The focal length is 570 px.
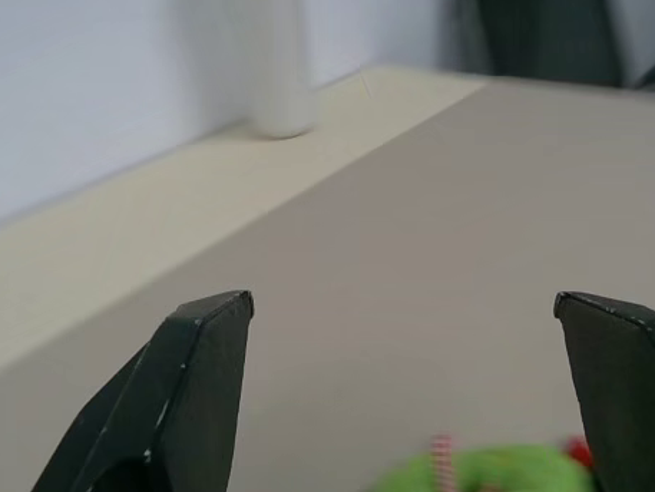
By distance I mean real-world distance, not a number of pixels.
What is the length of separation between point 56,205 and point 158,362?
0.549 metres

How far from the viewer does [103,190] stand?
579mm

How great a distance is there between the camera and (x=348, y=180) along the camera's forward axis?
527 mm

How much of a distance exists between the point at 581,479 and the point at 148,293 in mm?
306

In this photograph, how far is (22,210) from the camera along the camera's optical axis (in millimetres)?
555

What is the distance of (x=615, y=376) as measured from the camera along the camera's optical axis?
8.0 cm

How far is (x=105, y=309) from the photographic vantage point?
1.304ft

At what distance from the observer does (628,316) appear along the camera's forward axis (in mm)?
78

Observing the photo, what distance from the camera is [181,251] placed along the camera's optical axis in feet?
1.481

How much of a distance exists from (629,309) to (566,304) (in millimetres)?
19

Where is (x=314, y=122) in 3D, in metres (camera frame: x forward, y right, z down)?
(0.680, -0.015, -0.146)

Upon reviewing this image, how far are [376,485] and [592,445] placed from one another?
17.0 centimetres

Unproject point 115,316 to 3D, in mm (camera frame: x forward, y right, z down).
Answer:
(387, -143, 48)

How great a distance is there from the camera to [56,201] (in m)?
0.570

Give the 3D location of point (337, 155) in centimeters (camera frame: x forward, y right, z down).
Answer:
(58.0, 1.1, -9.1)

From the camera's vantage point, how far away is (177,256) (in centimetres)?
44.6
